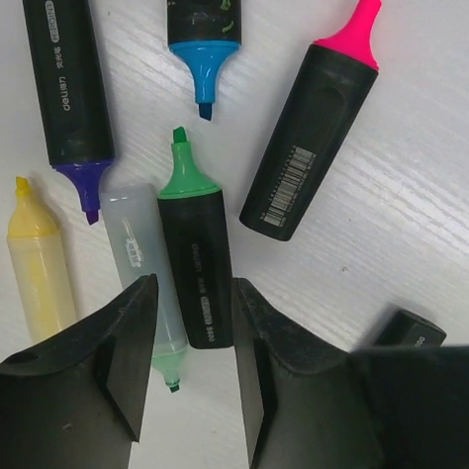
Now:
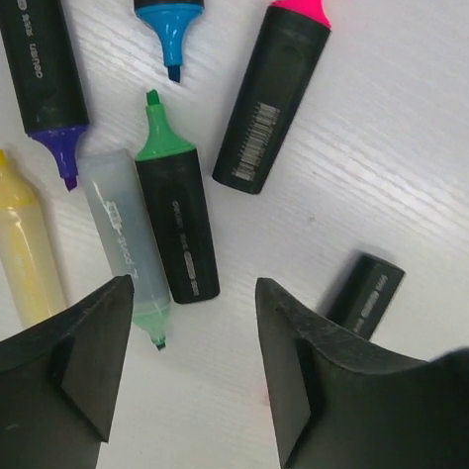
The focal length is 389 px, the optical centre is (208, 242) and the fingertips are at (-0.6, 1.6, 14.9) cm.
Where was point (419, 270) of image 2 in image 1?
[461, 332]
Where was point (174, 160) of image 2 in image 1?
[198, 201]
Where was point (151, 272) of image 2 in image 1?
[169, 313]
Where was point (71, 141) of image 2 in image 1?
[95, 176]
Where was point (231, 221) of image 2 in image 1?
[255, 266]
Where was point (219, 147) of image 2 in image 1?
[248, 190]
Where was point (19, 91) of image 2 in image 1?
[46, 123]
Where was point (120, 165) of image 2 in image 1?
[142, 202]
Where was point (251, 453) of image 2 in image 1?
out of view
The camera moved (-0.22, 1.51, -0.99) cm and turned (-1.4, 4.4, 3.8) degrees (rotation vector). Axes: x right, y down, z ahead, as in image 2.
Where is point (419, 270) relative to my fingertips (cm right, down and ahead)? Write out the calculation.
Same point in image 1: (461, 332)
Lens distortion: small
With the camera's turn undone = (461, 332) rotated by (1.4, -4.4, -3.8) degrees = (424, 303)
Shift in y = 303 - 270 = 33 px
Pixels from centre = 303 - 242 = 61 px
Depth = (focal length × move down - pixels from centre × move ahead) / shift = (389 × 1.51 - 61 × (-0.99)) / 33 = (587.39 - (-60.39)) / 33 = 647.78 / 33 = 19.6 cm
Right of the camera = (x - centre x) × depth / focal length = (419 - 208) × 19.6 / 389 = 10.6 cm
Down from the camera = (y - centre y) × depth / focal length = (270 - 242) × 19.6 / 389 = 1.4 cm
From the fingertips = (right, down, depth) - fingertips = (10.6, 1.4, 19.6) - (-0.6, 1.6, 14.9) = (11.2, -0.2, 4.7) cm
Between the fingers? no
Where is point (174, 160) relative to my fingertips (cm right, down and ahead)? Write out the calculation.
Same point in image 1: (198, 201)
Lens distortion: small
With the camera's turn undone = (198, 201) rotated by (1.4, -4.4, -3.8) degrees = (165, 193)
Shift in y = 193 - 160 = 33 px
Pixels from centre = 193 - 242 = -49 px
Depth = (focal length × move down - pixels from centre × move ahead) / shift = (389 × 1.51 - (-49) × (-0.99)) / 33 = (587.39 - 48.51) / 33 = 538.88 / 33 = 16.3 cm
Right of the camera = (x - centre x) × depth / focal length = (174 - 208) × 16.3 / 389 = -1.4 cm
Down from the camera = (y - centre y) × depth / focal length = (160 - 242) × 16.3 / 389 = -3.4 cm
From the fingertips = (right, down, depth) - fingertips = (-1.4, -3.4, 16.3) - (-0.6, 1.6, 14.9) = (-0.8, -5.0, 1.4) cm
Between the fingers? no
